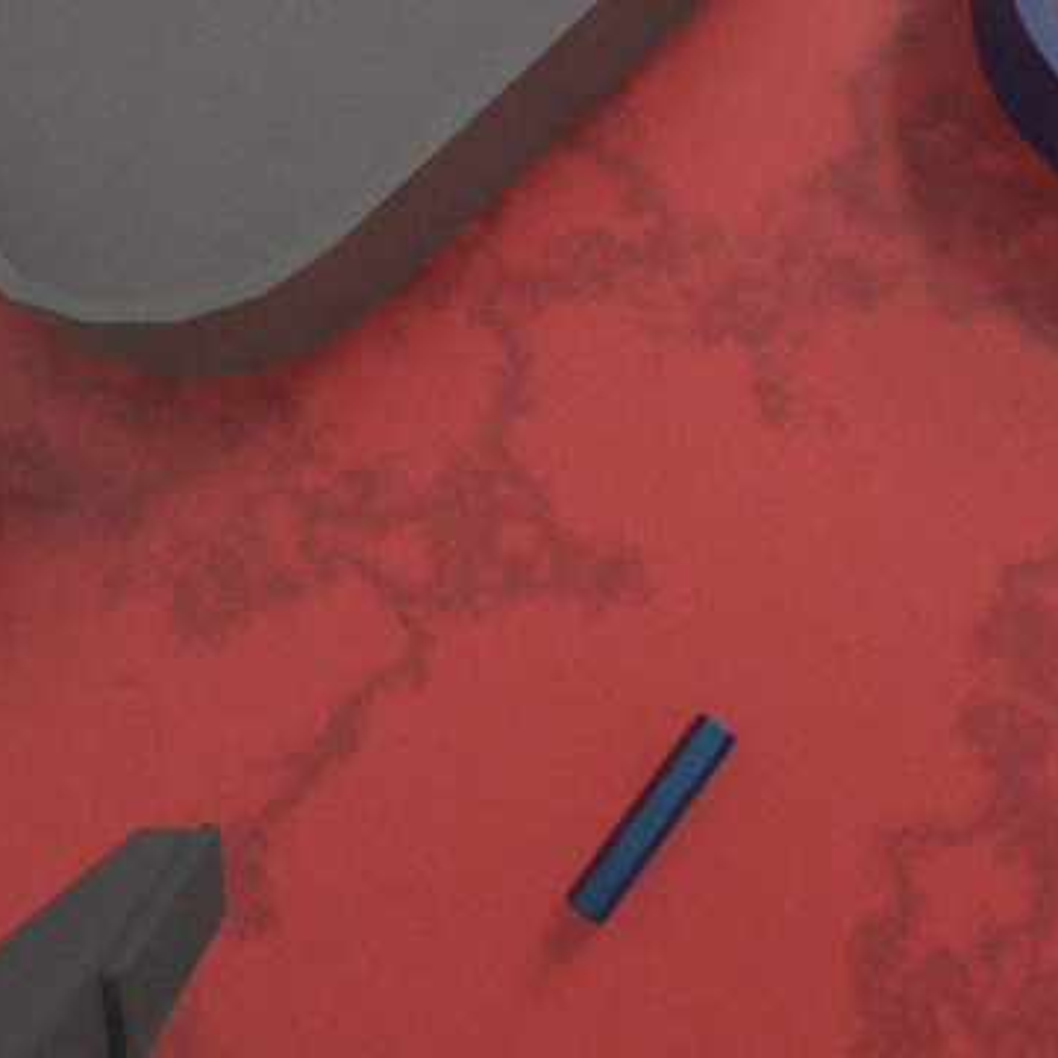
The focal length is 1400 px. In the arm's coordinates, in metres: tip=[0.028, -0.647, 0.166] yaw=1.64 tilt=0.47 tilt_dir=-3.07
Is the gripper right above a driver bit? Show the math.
Driver bit: at (650, 818)
Going straight down, the gripper lands at: (662, 840)
Offset right in the image ≈ -0.002 m
Offset up in the image ≈ 0.004 m
Image right, in the arm's axes = (cos(yaw), sin(yaw)) = (cos(1.64), sin(1.64)) = (-0.069, 0.998)
Image up, in the arm's axes = (-sin(yaw), cos(yaw)) = (-0.998, -0.069)
Move = offset right × image right + offset up × image up = -0.002 × (-0.069, 0.998) + 0.004 × (-0.998, -0.069) = (-0.004, -0.002) m
Target = tip + move = (0.028, -0.647) + (-0.004, -0.002) = (0.024, -0.649) m
Length of the move = √((-0.004)² + (-0.002)²) = 0.004 m
Lined up (within 0.02 m)? 0.004 < 0.02, so yes
